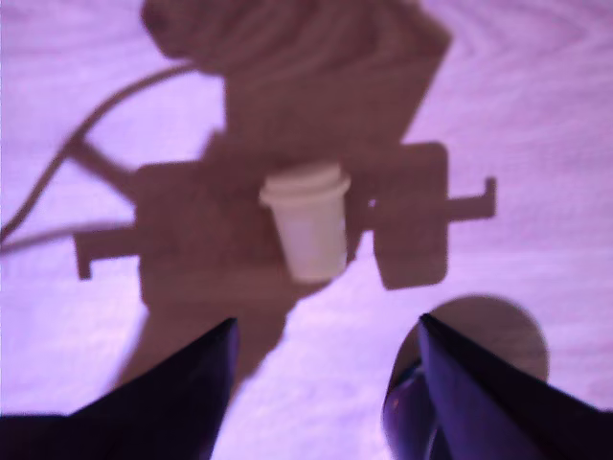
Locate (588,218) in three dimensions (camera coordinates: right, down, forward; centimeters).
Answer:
(14.1, -0.7, 21.9)

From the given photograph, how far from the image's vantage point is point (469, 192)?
0.21 meters

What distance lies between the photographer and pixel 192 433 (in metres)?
0.09

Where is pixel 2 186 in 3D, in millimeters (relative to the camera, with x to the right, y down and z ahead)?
(-124, -19, 175)

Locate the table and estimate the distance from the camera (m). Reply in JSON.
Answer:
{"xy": [536, 116], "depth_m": 0.208}

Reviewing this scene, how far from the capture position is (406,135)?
19.9cm

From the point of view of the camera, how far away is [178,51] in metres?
0.18

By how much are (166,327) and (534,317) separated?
0.593 ft

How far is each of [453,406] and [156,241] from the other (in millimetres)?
137

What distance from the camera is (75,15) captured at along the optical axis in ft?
0.56

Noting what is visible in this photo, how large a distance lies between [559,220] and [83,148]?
0.22 metres

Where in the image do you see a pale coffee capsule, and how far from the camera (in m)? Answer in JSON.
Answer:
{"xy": [308, 231], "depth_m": 0.170}

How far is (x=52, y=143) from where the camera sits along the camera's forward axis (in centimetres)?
17.6

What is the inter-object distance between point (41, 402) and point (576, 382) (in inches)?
10.25

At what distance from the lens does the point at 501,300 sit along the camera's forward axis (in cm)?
21.7

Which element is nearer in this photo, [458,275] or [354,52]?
[354,52]

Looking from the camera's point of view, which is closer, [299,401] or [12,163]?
[12,163]

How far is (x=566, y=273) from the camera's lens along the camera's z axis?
0.727 ft
